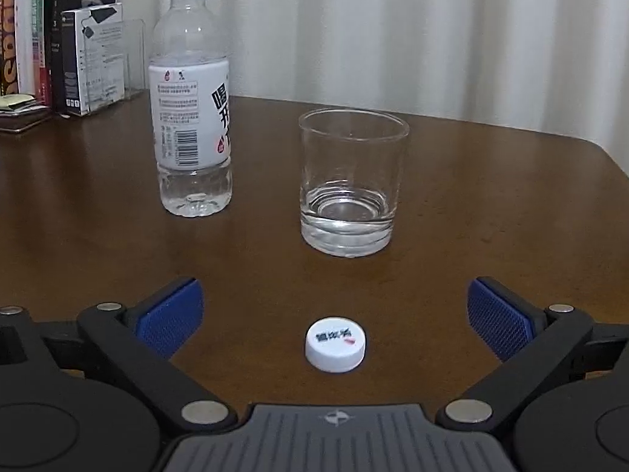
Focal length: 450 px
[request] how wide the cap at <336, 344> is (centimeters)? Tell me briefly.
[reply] A gripper closing on the cap at <336, 344> needs an opening of about 3.0 cm.
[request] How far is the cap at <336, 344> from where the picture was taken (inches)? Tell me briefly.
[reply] From the lens, the cap at <336, 344> is about 8.2 in away.
